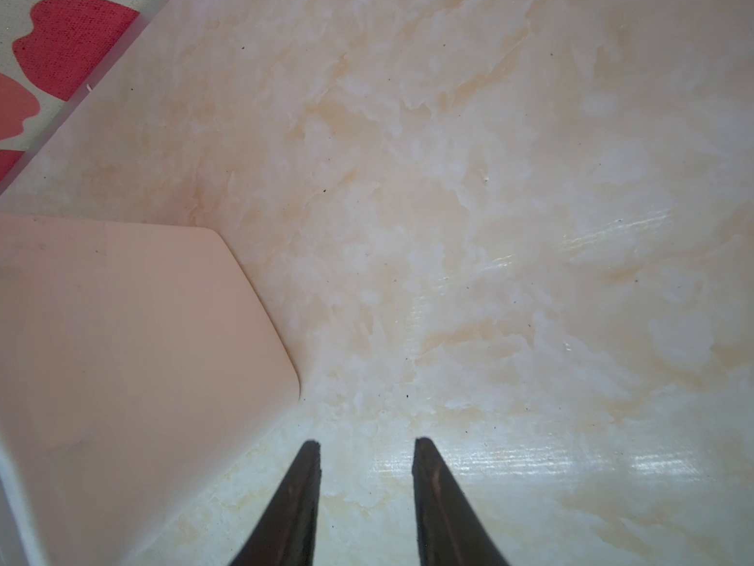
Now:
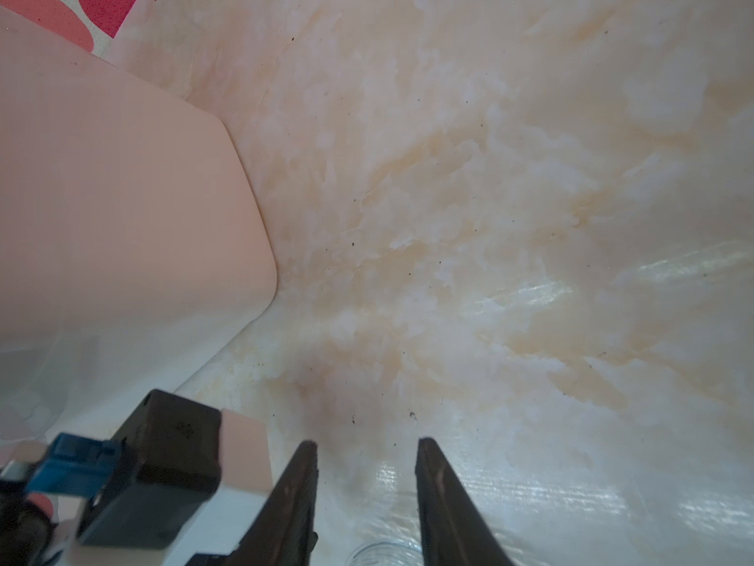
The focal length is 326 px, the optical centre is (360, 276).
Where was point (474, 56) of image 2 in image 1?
[520, 264]
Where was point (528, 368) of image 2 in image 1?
[574, 520]
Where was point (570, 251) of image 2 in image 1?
[607, 440]
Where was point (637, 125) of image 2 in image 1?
[660, 359]
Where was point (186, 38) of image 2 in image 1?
[184, 145]
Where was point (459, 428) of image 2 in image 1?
[517, 556]
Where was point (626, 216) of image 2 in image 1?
[650, 423]
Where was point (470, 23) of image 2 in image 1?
[515, 234]
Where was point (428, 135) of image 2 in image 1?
[479, 320]
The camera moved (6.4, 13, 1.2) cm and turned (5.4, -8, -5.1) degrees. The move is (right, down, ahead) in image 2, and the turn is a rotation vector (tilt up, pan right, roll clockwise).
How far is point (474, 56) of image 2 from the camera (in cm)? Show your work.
In image 1: (520, 264)
Lens distortion: small, but non-square pixels can throw off triangulation
Depth by eye: about 17.3 cm
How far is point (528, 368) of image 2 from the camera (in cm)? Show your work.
In image 1: (574, 520)
Lens distortion: small, but non-square pixels can throw off triangulation
Depth by eye: about 15.6 cm
